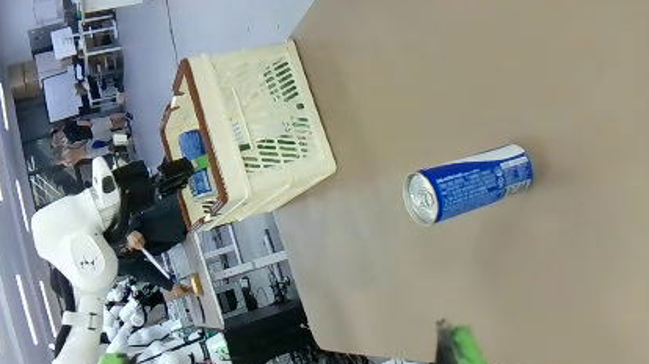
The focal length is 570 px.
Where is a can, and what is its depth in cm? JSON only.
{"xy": [442, 192], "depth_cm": 52.4}
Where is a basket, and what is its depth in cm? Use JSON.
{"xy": [248, 99], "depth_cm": 92.9}
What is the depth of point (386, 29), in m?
0.727
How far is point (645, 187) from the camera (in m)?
0.431
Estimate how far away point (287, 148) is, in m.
0.939
